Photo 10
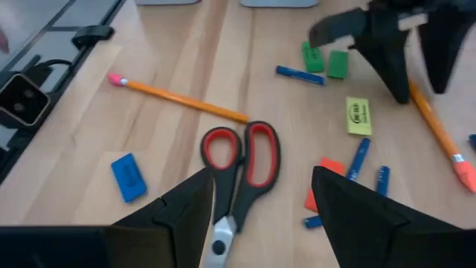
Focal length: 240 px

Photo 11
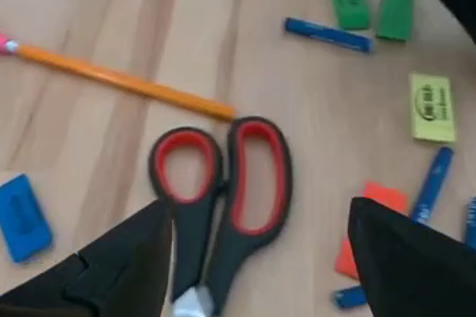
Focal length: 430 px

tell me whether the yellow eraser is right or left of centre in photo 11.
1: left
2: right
2

